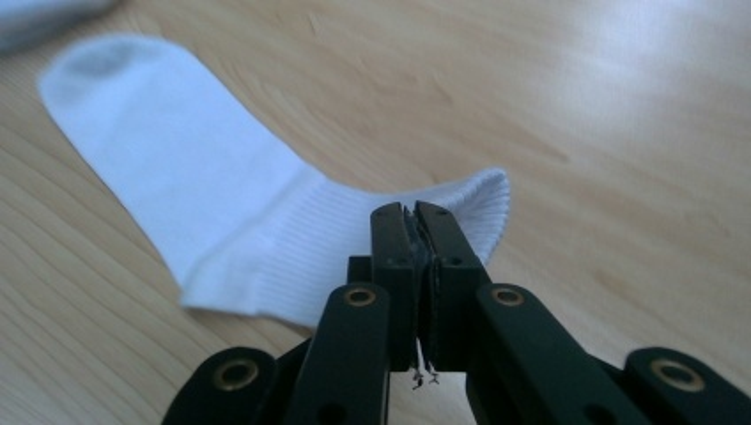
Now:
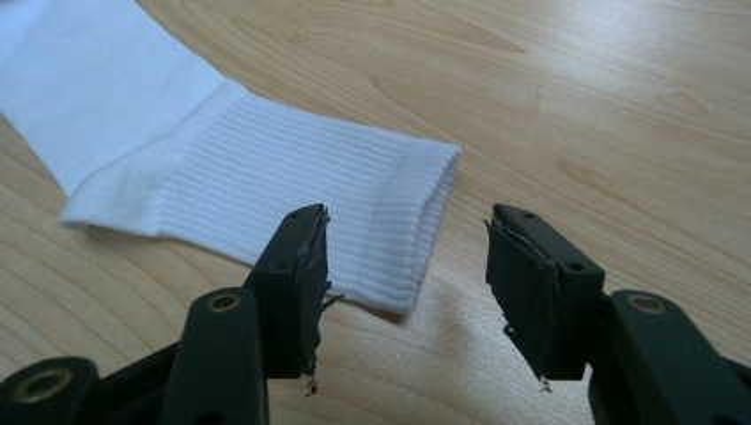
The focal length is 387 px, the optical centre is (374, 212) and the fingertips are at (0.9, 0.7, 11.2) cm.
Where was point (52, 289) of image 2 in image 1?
[156, 360]
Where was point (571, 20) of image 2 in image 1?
[610, 132]
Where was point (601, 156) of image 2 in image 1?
[633, 269]
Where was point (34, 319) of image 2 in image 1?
[140, 386]
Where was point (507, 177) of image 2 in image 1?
[549, 283]
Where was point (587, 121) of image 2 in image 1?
[621, 232]
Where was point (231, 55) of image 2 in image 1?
[305, 142]
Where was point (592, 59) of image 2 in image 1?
[629, 175]
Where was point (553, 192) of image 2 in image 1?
[589, 300]
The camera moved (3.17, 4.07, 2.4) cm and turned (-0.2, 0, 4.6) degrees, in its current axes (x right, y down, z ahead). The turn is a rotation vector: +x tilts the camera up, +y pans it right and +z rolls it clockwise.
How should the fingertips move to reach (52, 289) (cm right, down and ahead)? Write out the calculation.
Match in image 1: (156, 360)
Lens distortion: small
With the camera's turn undone = (156, 360) rotated by (0.2, 0, -4.6) degrees = (169, 375)
Disparity in x = 169 − 52 = 117 px
Pixels from centre = 169 − 374 = -205 px
Depth = (focal length × move right − pixels from centre × move ahead) ÷ disparity = (387 × 3.17 − (-205) × 2.4) ÷ 117 = (1226.79 − (-492)) ÷ 117 = 1718.79 ÷ 117 = 14.7 cm
Right of the camera ≈ -12.4 cm
Down from the camera ≈ 3.0 cm
From the fingertips = (right, down, depth) − fingertips = (-12.4, 3.0, 14.7) − (0.9, 0.7, 11.2) = (-13.3, 2.3, 3.5) cm
Is that point where the fingertips would close? no
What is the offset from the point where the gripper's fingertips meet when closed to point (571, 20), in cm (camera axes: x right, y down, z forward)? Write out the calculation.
Match in image 1: (610, 132)
Lens distortion: small
With the camera's turn undone = (610, 132) rotated by (0.2, 0, -4.6) degrees = (603, 112)
Disparity in y = 112 − 20 = 92 px
Pixels from centre = 112 − 212 = -100 px
Depth = (focal length × move down − pixels from centre × move ahead) ÷ disparity = (387 × 4.07 − (-100) × 2.4) ÷ 92 = (1575.09 − (-240)) ÷ 92 = 1815.09 ÷ 92 = 19.7 cm
Right of the camera = (x − centre x) × depth ÷ focal length = (571 − 374) × 19.7 ÷ 387 = 10.0 cm
Down from the camera = (y − centre y) × depth ÷ focal length = (20 − 212) × 19.7 ÷ 387 = -9.8 cm
From the fingertips = (right, down, depth) − fingertips = (10.0, -9.8, 19.7) − (0.9, 0.7, 11.2) = (9.1, -10.5, 8.5) cm
Is that point where the fingertips would close? no
